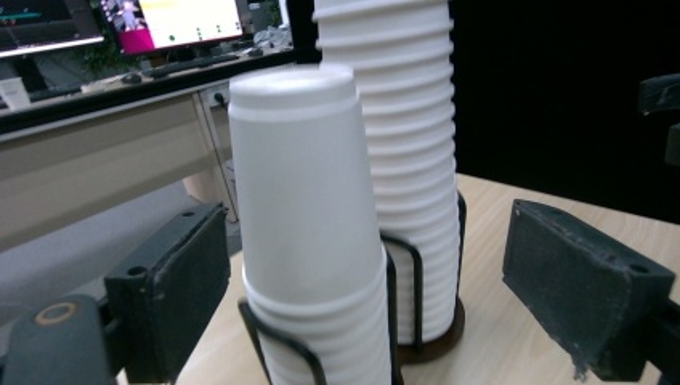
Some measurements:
[request] Which is further into the scene, the spot at pixel column 151, row 363 or the spot at pixel column 332, row 218?
[reply] The spot at pixel column 332, row 218.
[request] Which is further into the scene, the spot at pixel column 432, row 214 or the spot at pixel column 161, row 198?
[reply] The spot at pixel column 161, row 198.
[request] Which is further into the scene, the spot at pixel column 119, row 275 or the spot at pixel column 417, row 218?
[reply] The spot at pixel column 417, row 218.
[request] camera to the spot at pixel column 199, row 143 distance pls
[reply] 1566 millimetres.
